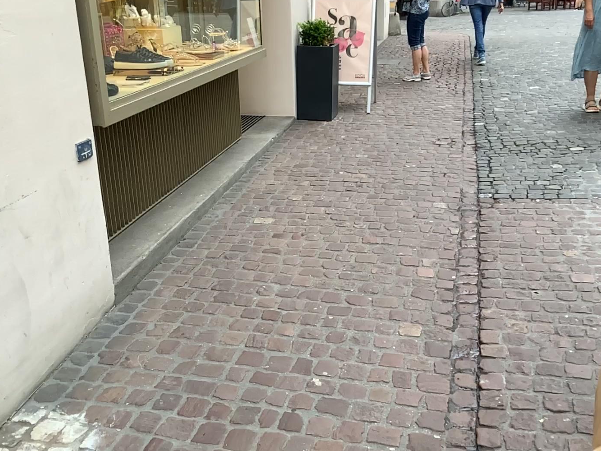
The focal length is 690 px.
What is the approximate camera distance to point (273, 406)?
2.39 metres

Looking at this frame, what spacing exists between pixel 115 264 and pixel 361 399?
147 cm

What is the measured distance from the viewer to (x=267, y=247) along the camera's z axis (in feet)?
12.0

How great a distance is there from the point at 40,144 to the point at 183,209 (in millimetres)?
1584

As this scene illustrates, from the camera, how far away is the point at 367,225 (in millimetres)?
3950

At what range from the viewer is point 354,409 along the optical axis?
2.37m

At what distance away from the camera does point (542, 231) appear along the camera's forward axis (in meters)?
3.77

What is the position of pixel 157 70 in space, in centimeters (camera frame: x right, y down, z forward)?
(-81, -89, 393)

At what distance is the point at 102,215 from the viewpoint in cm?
288

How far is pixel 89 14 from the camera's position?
2.76m

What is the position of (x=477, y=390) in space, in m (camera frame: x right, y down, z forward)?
(0.63, 0.59, 2.45)

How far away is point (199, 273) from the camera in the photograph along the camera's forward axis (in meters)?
3.38

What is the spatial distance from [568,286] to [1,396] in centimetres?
238

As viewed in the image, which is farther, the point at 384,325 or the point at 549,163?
the point at 549,163

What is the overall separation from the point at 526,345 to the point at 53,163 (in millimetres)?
1936

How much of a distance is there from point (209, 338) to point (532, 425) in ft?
4.21

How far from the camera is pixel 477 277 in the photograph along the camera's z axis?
331cm

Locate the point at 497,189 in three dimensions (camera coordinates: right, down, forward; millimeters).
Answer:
(1287, -234, 4462)

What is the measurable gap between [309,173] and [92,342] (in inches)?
94.0
